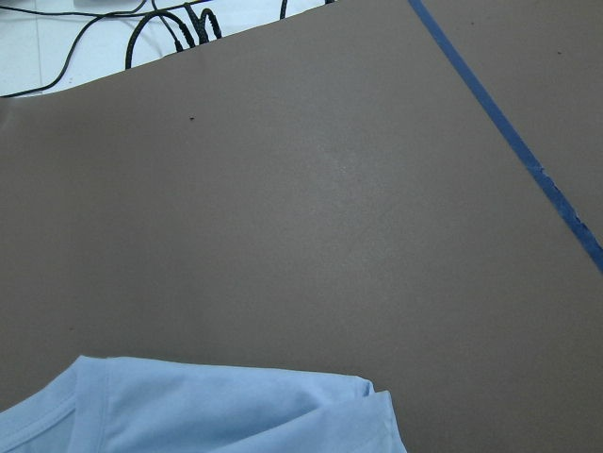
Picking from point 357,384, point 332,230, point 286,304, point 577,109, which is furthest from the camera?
point 577,109

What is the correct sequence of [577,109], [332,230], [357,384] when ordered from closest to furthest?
[357,384], [332,230], [577,109]

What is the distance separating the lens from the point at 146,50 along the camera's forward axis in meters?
0.547

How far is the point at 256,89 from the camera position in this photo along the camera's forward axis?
1.170ft

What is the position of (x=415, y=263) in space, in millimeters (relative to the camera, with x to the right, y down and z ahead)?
(72, 25, 276)

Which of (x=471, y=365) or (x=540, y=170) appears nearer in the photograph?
(x=471, y=365)

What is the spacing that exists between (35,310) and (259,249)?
152 millimetres

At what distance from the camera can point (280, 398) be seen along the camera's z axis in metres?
0.245

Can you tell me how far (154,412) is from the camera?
248mm

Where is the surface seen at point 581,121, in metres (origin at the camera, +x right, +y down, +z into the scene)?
(0.201, -0.075, 0.313)

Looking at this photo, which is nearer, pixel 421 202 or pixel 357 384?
pixel 357 384

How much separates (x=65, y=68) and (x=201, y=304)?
16.98 inches

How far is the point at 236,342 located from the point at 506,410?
0.155m

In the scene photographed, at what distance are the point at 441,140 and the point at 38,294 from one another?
299 millimetres

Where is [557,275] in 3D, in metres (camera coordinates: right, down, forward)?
(0.155, 0.030, 0.264)

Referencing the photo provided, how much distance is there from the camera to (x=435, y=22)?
37.2 centimetres

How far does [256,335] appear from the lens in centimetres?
26.5

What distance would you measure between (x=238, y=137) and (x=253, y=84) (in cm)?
5.5

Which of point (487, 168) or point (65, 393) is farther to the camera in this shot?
point (487, 168)

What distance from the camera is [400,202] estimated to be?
297 millimetres

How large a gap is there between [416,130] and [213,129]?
0.511ft

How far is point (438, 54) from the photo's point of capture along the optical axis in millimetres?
355

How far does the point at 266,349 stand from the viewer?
0.261 meters
